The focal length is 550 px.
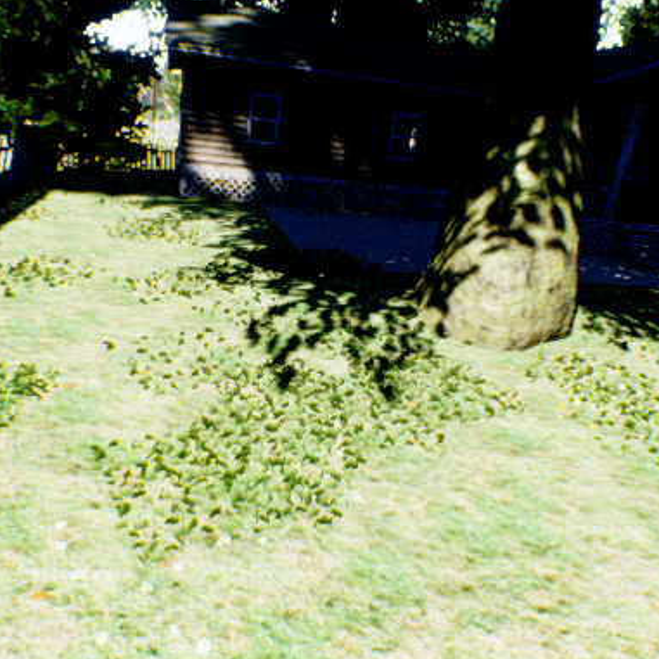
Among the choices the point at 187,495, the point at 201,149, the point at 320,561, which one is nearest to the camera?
the point at 320,561

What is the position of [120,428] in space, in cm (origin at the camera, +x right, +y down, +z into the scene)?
(-190, 88, 502)

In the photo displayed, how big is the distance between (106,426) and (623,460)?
5023 mm

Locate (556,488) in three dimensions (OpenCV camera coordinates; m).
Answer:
(2.01, 1.40, 5.06)

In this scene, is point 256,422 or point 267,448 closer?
point 267,448

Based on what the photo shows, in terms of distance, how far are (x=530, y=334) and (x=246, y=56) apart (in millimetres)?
12377

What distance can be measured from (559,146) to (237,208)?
11.3 m

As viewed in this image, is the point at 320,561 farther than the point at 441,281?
No

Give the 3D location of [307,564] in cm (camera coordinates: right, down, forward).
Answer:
(-16, 158, 381)

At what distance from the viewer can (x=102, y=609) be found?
3.27 metres

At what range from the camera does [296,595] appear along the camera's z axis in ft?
11.7

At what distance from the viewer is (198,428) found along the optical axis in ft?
16.9

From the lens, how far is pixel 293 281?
1029 cm

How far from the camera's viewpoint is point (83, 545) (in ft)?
12.1

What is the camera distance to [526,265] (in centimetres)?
823

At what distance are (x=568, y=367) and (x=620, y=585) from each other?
4117 millimetres

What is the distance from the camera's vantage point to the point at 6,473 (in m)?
4.25

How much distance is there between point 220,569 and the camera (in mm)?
3663

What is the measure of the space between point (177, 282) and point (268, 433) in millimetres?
4780

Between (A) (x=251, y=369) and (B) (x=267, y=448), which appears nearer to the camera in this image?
(B) (x=267, y=448)

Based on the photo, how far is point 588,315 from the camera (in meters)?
10.6

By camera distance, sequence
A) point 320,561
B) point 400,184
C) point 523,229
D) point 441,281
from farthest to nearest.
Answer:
point 400,184 → point 441,281 → point 523,229 → point 320,561

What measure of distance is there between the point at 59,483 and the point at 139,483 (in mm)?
593
